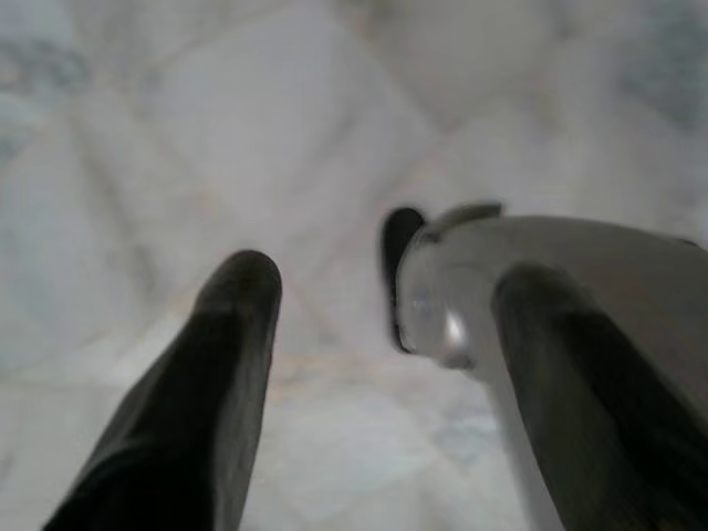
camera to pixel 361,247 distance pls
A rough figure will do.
62 centimetres
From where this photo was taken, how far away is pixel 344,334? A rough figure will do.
64 centimetres
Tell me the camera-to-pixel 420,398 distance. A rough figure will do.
64 centimetres
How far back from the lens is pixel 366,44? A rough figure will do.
59 centimetres
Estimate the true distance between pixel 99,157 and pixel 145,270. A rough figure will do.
17 centimetres
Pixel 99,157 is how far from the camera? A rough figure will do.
63 centimetres
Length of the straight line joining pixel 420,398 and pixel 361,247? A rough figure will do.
23 centimetres
